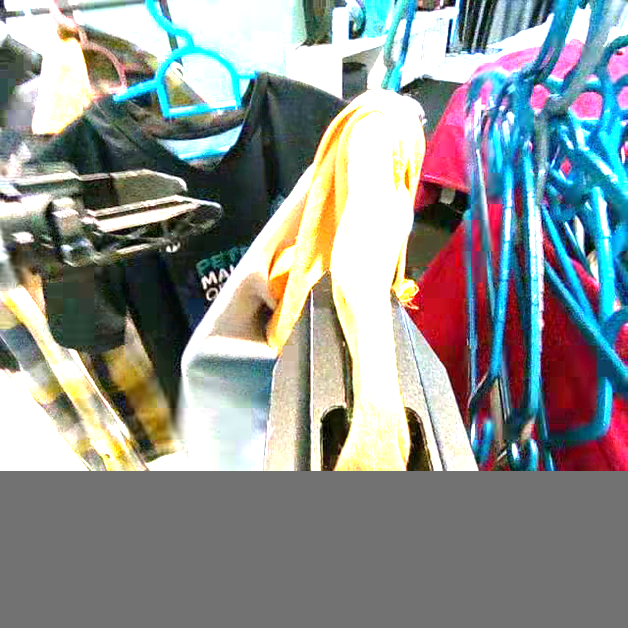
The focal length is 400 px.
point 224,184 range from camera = 46.6 centimeters
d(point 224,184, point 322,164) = 36.4 centimeters
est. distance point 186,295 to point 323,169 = 44.1 centimeters
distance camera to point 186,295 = 51.4 centimeters
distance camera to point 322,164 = 11.9 centimeters
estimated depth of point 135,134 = 40.2 centimeters
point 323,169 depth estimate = 11.8 centimeters
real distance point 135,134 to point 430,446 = 41.2 centimeters
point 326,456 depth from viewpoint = 6.6 centimeters
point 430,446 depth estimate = 6.3 centimeters
